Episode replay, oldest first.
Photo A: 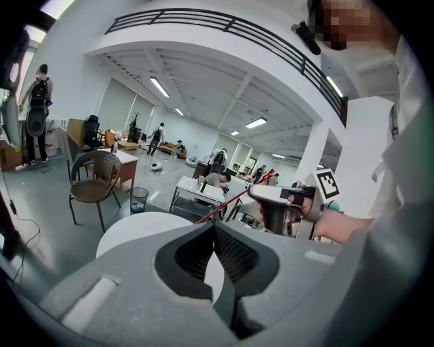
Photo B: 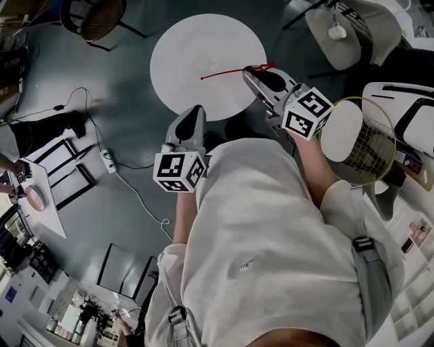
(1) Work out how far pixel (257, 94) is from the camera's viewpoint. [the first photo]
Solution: 6.1 feet
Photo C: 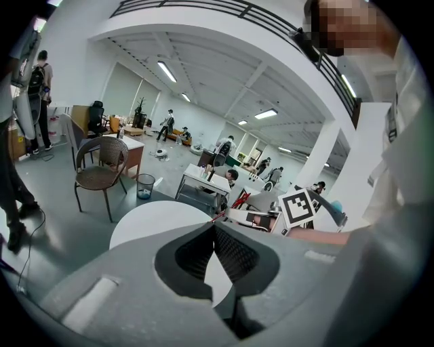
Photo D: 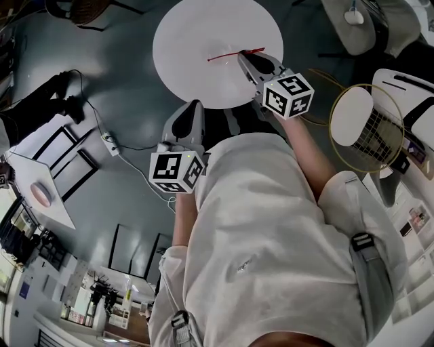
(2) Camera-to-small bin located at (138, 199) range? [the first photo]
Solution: 3.4 feet
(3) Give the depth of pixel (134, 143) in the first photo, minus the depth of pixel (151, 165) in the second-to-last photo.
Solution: 4.4 feet
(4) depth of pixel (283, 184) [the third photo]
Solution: 15.0 feet
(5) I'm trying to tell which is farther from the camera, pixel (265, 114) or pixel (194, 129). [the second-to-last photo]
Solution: Pixel (194, 129)
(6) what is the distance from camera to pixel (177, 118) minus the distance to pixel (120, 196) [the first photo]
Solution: 12.0 feet
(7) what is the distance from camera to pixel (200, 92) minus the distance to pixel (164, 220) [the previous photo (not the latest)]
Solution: 11.1 feet
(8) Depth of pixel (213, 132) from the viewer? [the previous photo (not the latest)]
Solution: 16.2 feet
